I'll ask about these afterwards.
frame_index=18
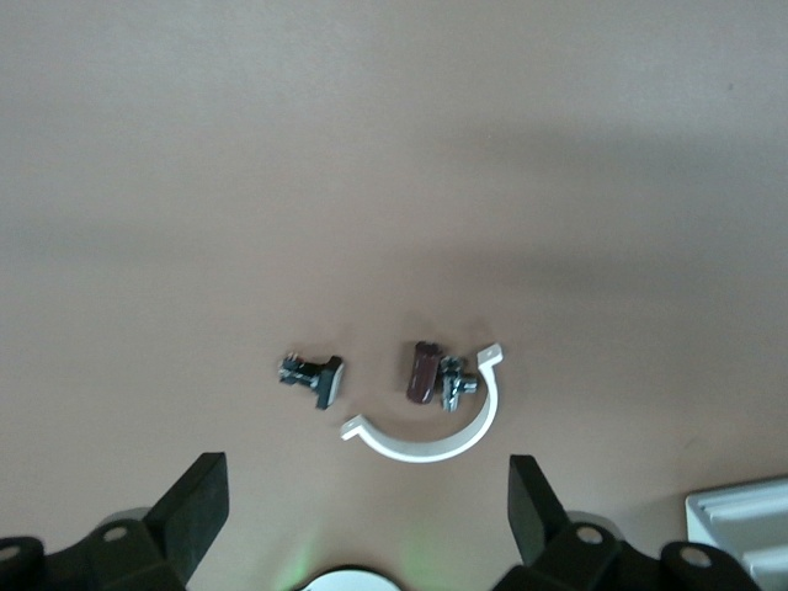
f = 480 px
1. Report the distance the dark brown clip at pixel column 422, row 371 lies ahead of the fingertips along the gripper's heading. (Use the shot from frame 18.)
~329 mm.
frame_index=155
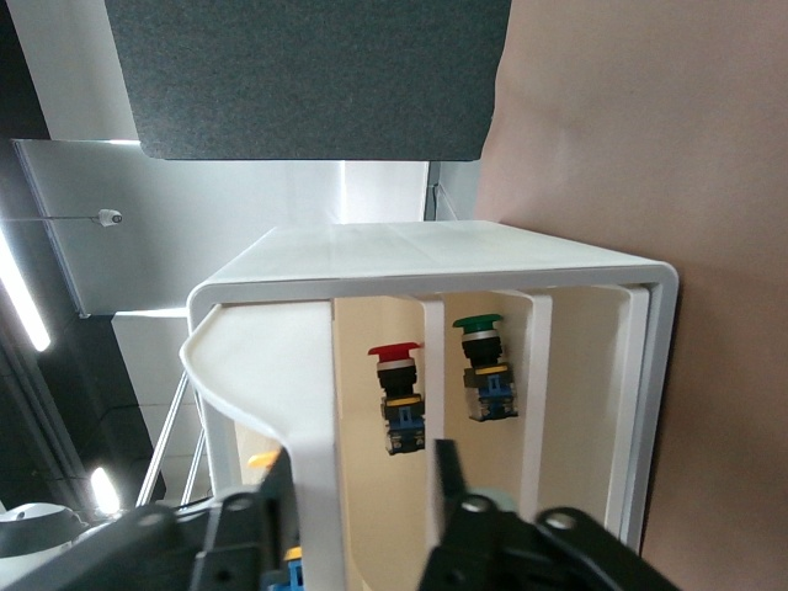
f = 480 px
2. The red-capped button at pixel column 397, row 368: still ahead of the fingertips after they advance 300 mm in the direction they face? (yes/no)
No.
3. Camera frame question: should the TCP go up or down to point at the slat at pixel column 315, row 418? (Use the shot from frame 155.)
Up.
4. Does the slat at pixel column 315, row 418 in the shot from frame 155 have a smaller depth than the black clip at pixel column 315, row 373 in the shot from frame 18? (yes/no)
Yes.
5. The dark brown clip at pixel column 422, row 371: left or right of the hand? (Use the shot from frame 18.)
Right.
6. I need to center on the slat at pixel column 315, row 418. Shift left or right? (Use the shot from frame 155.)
Left.
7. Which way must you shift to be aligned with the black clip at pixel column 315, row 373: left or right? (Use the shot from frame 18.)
Left.
